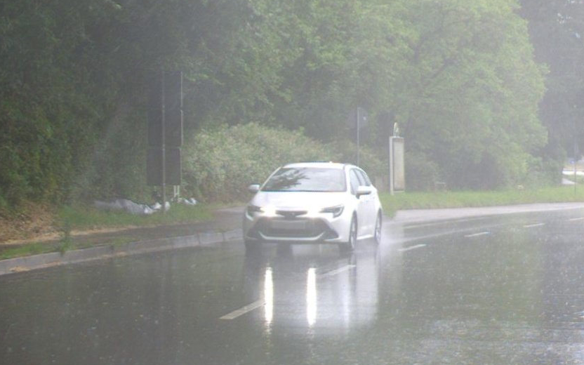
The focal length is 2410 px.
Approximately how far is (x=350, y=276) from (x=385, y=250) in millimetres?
750

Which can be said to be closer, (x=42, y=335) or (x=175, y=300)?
(x=42, y=335)

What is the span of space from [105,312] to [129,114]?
170 inches

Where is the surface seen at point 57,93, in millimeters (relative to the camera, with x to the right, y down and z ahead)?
(-3835, -1448, 39672)

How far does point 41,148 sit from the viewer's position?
39049mm

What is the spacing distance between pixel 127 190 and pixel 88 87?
619 centimetres

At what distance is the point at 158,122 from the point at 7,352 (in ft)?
36.2

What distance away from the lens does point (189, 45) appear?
1801 inches

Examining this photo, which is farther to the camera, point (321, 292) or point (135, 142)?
point (135, 142)

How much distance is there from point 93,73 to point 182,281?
8.06m

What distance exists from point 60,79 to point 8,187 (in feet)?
7.05

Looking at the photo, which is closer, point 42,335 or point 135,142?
point 42,335

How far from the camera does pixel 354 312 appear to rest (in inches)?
1532

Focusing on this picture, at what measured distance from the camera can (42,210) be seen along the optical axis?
39.6 meters

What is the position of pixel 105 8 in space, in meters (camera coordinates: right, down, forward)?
(-3.06, -2.85, 39.72)

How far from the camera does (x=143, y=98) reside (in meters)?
47.5

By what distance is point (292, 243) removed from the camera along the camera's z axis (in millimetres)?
39444

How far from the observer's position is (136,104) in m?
46.6

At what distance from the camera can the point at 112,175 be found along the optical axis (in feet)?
149

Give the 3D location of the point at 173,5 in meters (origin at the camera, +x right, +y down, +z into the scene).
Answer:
(-2.19, -3.23, 44.29)

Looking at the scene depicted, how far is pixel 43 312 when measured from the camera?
3873cm
